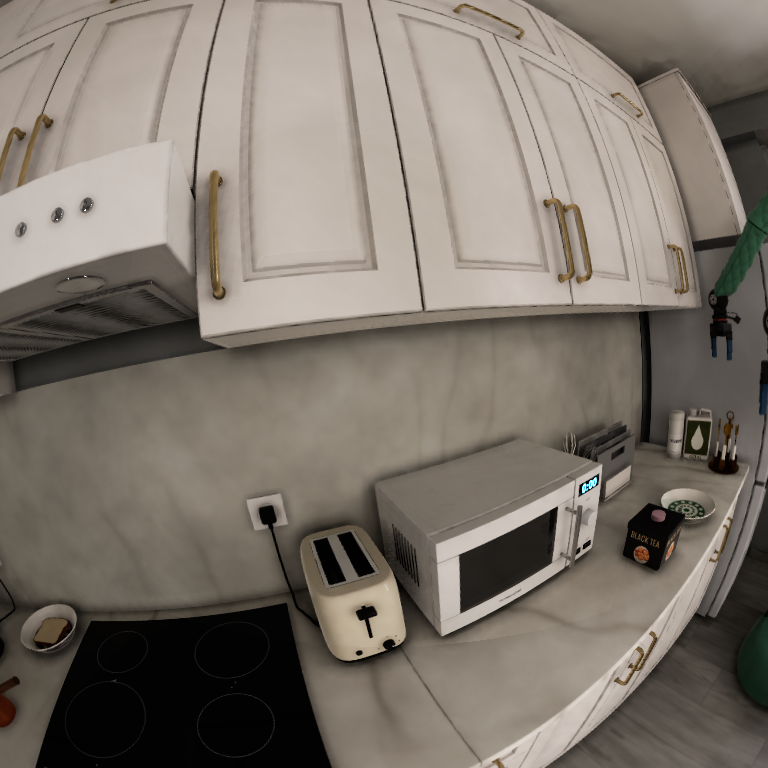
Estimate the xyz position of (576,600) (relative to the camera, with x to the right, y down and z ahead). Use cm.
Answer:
(42.8, 48.2, 54.9)

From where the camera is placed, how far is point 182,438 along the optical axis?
24.86 inches

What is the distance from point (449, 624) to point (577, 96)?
1.345 metres

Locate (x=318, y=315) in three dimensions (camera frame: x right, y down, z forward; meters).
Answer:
(-0.079, -0.083, 0.394)

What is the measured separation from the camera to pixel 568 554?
25.61 inches

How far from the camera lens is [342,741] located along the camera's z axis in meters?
0.312

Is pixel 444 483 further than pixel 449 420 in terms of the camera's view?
No

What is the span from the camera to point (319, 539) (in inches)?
26.66

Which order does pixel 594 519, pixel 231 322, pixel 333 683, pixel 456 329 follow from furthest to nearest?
pixel 456 329 > pixel 594 519 > pixel 333 683 > pixel 231 322

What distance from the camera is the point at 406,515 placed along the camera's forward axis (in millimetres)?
614

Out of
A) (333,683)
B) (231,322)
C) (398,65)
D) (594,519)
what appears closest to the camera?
(231,322)

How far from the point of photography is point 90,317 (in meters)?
0.347

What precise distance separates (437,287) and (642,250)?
2.362 feet

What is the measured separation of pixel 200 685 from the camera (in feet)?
1.295

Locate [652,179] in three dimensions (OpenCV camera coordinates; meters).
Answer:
(0.916, -0.698, 0.726)

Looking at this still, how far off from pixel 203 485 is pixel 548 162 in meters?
1.017

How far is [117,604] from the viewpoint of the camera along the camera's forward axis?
56.0cm

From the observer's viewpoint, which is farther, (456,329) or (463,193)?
(456,329)

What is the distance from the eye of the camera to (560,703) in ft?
1.031

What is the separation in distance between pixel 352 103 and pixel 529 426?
956 millimetres

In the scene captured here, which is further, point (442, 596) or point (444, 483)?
point (444, 483)

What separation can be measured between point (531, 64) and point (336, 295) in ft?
2.781

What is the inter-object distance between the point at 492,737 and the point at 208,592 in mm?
721
